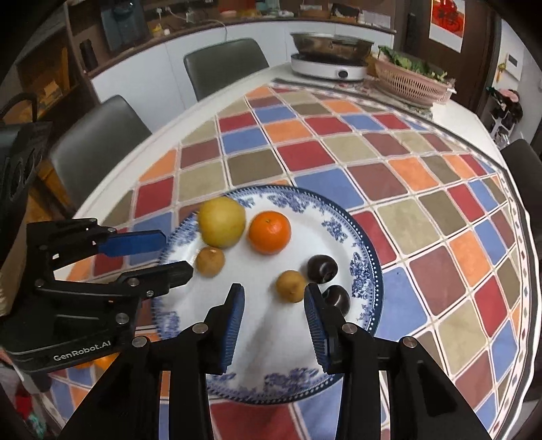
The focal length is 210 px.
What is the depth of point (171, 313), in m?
0.168
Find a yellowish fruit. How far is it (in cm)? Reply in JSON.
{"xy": [221, 217], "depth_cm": 17.9}
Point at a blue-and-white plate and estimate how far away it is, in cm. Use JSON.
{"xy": [275, 367], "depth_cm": 14.3}
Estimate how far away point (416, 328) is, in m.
0.150
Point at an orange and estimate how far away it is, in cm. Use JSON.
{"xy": [270, 231], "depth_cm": 18.2}
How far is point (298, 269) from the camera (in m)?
0.191
